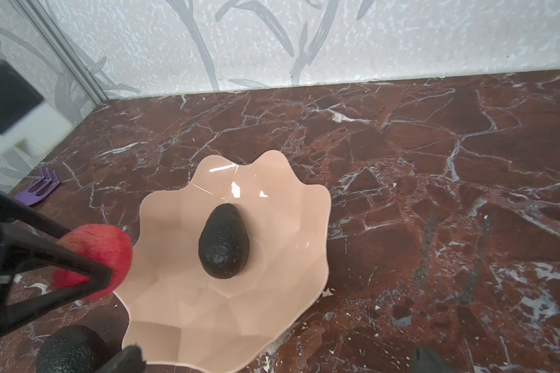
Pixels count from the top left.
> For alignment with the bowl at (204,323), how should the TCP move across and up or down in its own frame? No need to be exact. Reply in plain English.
Move the gripper 7 centimetres left and 15 centimetres down.
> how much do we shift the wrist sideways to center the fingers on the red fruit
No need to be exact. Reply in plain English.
Close to 14 centimetres left.
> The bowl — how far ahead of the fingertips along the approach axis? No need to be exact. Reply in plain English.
Approximately 14 centimetres.
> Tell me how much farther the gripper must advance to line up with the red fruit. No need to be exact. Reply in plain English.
Approx. 12 centimetres.
